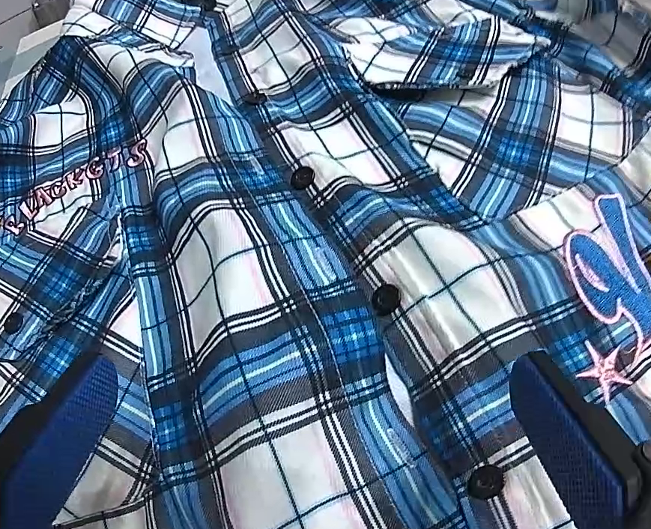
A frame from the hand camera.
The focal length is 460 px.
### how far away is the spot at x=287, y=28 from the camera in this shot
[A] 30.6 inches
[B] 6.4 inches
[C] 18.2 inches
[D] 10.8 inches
D

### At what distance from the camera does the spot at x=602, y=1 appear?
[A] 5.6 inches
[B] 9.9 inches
B

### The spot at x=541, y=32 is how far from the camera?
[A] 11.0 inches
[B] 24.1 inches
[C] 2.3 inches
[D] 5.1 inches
A

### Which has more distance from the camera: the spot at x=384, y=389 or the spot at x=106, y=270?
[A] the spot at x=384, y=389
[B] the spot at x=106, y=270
B

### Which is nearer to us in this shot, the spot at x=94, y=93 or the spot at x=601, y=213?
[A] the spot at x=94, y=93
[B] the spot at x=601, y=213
B

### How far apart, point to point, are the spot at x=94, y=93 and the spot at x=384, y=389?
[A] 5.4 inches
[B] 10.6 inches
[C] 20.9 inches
B

